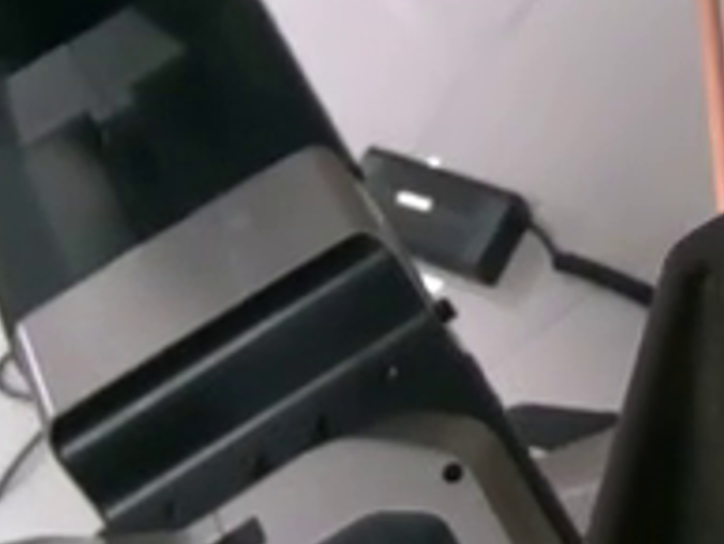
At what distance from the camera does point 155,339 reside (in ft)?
1.579

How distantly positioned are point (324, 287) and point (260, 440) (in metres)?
0.062

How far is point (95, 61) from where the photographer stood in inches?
21.72

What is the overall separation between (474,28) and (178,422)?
3.451 feet

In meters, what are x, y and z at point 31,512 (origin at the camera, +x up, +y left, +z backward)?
(-0.260, 0.343, -1.422)

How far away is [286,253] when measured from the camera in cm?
47.5

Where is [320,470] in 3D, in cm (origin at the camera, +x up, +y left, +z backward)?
(-7.0, 1.2, -44.2)

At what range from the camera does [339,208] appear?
47.7 cm

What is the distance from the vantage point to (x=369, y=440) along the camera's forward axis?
0.441 m

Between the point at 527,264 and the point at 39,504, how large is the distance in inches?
23.31

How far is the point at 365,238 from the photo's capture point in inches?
18.52

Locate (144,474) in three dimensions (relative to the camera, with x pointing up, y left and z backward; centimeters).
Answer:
(-7.6, 7.8, -48.6)

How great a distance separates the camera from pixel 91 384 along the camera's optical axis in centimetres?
48.4

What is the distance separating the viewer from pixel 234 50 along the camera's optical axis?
53.8 cm

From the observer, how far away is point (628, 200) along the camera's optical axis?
4.124 ft

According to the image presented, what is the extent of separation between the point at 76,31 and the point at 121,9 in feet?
0.068

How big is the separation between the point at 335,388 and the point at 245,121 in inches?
4.71
